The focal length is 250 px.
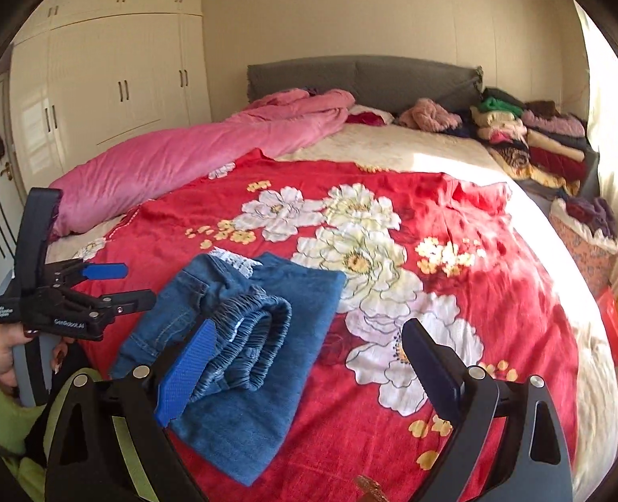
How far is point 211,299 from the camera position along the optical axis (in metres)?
0.216

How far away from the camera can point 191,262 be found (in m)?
0.272

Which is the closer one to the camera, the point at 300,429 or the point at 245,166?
the point at 300,429

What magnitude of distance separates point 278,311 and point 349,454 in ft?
0.456

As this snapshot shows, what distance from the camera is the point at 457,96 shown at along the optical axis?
1.386 metres

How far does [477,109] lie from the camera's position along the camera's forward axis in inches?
51.24

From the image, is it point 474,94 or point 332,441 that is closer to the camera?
point 332,441

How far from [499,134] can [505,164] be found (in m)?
0.209

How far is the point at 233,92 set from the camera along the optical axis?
229.0cm

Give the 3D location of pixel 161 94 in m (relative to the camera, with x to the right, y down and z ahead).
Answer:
(-1.532, -1.641, 1.828)

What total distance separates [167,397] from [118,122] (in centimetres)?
257.6

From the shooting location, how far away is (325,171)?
0.573 meters

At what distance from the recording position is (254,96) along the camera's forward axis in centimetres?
204.3

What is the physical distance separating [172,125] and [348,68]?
191.0 centimetres

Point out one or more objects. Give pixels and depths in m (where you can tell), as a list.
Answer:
- pink duvet (191,163): 0.622 m
- fabric-covered box (587,239)
- grey headboard (363,77): 1.638 m

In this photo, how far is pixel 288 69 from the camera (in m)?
1.817

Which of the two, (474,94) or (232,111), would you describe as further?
(232,111)

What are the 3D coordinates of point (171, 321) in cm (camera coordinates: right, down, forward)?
(-13.5, 6.9, 20.5)
